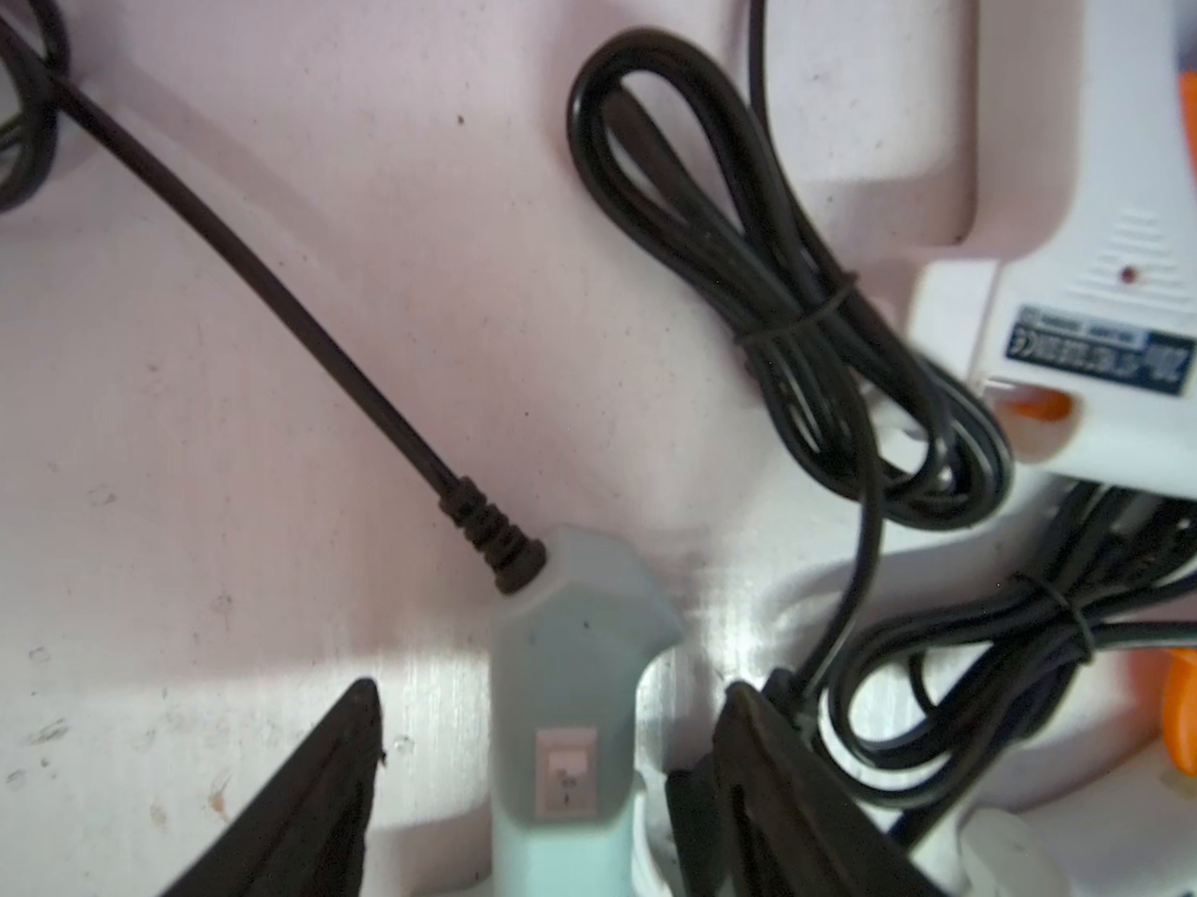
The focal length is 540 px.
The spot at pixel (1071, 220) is 2.1 cm above the table.
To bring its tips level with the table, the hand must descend 1.7 cm.
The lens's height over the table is 10.3 cm.
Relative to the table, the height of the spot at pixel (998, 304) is 2.0 cm.
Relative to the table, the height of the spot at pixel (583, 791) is 2.5 cm.
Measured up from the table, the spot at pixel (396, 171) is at 0.0 cm.
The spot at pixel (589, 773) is 2.5 cm above the table.
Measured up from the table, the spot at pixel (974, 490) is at 2.2 cm.
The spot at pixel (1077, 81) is 2.0 cm above the table.
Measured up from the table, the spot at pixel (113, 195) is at 0.0 cm.
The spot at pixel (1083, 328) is 2.3 cm above the table.
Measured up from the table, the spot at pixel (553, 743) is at 2.4 cm.
